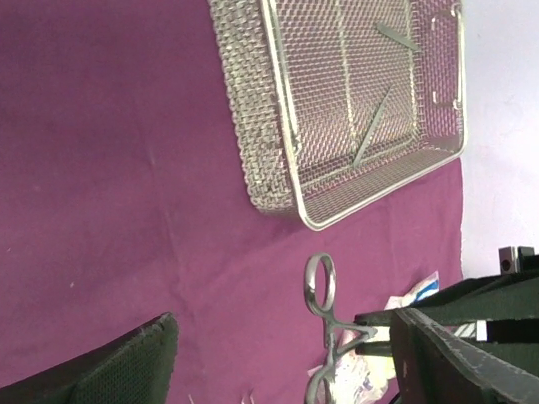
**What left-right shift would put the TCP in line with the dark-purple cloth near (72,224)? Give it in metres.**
0.145 to the left

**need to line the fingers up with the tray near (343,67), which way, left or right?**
right

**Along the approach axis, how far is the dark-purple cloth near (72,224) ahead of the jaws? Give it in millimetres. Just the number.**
110

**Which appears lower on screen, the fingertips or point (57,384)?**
point (57,384)

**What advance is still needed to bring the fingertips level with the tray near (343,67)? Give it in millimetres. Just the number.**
369

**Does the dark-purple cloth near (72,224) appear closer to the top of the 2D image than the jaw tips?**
yes

